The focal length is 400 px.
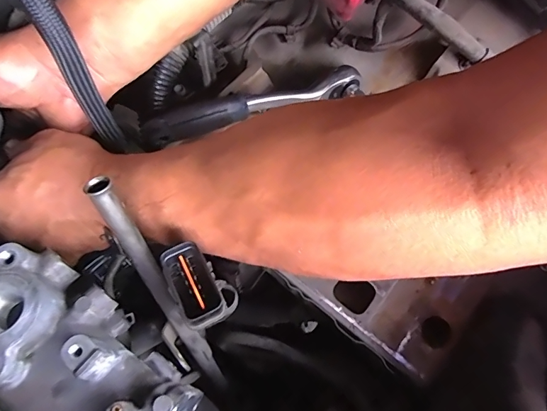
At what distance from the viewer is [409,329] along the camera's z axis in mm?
309

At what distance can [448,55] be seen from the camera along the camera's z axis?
323mm

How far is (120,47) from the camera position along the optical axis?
284 millimetres

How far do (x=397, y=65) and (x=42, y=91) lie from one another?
29.4 centimetres

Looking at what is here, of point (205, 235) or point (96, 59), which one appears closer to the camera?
point (205, 235)

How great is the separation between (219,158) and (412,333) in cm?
20.7

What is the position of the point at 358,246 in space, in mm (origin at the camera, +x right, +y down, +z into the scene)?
(36, 17, 170)

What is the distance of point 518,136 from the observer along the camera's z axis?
0.13 m

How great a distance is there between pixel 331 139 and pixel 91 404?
0.595ft

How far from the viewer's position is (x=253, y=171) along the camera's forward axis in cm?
19.6

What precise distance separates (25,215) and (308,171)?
7.84 inches

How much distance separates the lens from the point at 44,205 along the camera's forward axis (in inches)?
10.29

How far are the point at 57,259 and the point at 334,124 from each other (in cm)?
18.3

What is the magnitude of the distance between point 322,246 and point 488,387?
0.588 ft

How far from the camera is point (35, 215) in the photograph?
26.4 centimetres

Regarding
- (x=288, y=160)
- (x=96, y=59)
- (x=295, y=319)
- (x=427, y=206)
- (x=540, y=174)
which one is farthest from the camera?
(x=295, y=319)

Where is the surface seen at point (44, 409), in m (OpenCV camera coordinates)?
(-0.118, 0.106, 0.207)

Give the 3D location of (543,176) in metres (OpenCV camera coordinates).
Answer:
(0.086, -0.009, 0.128)

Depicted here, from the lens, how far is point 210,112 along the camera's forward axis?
32.3 centimetres

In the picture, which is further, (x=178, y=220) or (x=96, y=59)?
(x=96, y=59)

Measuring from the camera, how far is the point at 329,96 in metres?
0.36

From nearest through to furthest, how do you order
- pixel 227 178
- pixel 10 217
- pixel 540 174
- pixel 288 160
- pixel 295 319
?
pixel 540 174 < pixel 288 160 < pixel 227 178 < pixel 10 217 < pixel 295 319

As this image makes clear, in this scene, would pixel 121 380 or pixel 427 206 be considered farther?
pixel 121 380
